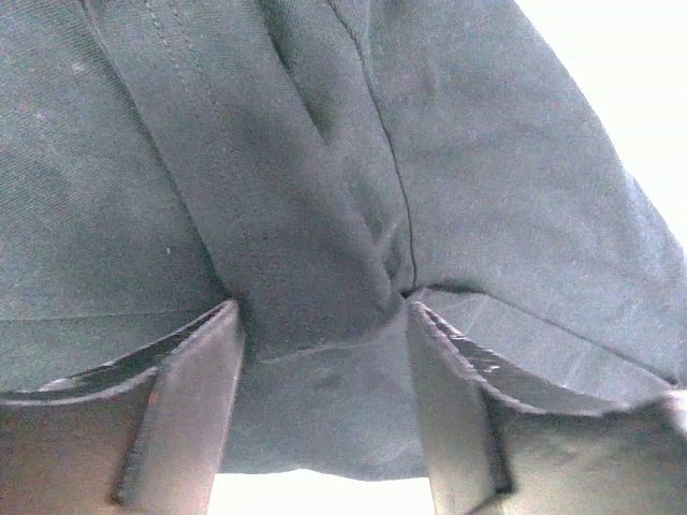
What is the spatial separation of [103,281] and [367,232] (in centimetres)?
9.5

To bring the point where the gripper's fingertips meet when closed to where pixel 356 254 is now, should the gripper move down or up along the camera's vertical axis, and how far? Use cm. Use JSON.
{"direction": "up", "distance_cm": 2.0}

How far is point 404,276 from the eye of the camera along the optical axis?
20.0 centimetres

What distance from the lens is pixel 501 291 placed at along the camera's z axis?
234mm

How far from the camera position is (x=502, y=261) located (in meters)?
0.23

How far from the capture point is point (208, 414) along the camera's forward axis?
0.11 m

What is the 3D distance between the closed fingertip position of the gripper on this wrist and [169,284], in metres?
0.06

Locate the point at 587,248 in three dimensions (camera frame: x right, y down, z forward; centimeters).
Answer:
(15.0, -0.7, 25.5)

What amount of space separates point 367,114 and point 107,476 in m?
0.14

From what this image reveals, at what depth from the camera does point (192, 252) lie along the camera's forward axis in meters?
0.15

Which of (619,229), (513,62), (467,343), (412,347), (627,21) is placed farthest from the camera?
(619,229)

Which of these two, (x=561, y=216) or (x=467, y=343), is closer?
(x=467, y=343)

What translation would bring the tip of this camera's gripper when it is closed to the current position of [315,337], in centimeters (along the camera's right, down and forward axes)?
(-0.5, 1.3, 1.7)

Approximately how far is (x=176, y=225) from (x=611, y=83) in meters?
0.22

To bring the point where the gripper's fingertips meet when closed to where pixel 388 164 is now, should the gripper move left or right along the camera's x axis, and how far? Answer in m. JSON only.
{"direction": "right", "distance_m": 0.025}

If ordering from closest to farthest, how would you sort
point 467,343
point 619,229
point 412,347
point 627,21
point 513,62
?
point 467,343 → point 412,347 → point 513,62 → point 627,21 → point 619,229

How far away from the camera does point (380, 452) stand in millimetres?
227

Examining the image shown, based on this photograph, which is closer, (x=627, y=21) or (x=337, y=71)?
(x=337, y=71)

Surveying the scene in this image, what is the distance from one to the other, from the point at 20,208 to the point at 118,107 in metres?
0.04

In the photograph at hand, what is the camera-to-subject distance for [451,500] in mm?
85

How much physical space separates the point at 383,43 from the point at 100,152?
10.4cm

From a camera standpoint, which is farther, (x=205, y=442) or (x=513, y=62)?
(x=513, y=62)

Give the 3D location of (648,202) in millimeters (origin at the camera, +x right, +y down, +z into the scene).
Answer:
(196, -37, 265)

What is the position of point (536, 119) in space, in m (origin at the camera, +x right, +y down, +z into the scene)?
(0.093, -0.067, 0.200)

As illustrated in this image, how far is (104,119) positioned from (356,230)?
91 mm

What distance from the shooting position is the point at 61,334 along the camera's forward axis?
14.2cm

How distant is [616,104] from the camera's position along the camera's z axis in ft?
0.72
